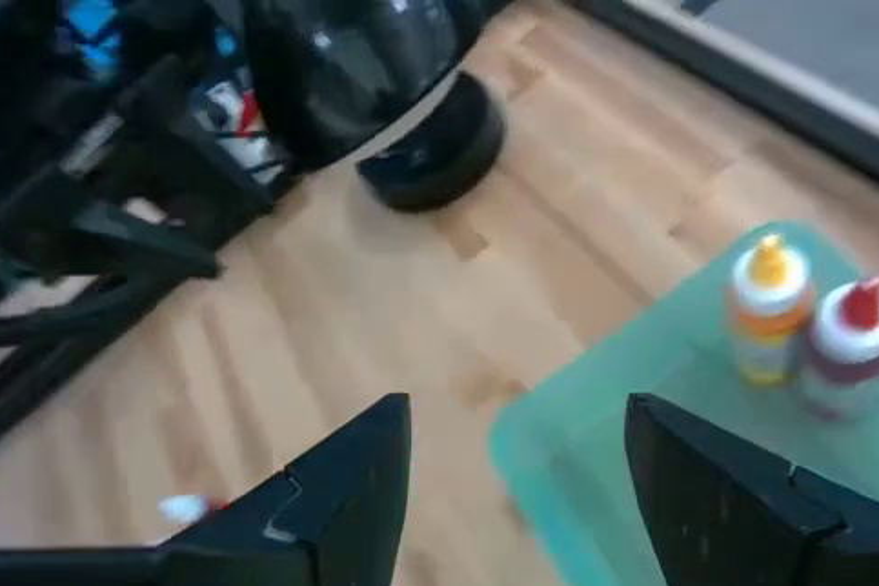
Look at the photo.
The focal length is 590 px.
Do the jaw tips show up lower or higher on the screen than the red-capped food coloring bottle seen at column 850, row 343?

In the image, the jaw tips appear lower than the red-capped food coloring bottle seen at column 850, row 343.

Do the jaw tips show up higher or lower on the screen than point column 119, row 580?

The jaw tips are higher in the 2D image.

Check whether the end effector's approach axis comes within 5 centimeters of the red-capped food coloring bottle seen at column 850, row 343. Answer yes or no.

no

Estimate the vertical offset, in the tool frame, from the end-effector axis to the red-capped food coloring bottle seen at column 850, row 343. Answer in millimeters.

Shift 26 millimeters down.

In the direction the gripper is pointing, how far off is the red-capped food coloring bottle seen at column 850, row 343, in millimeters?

107 millimeters or so.

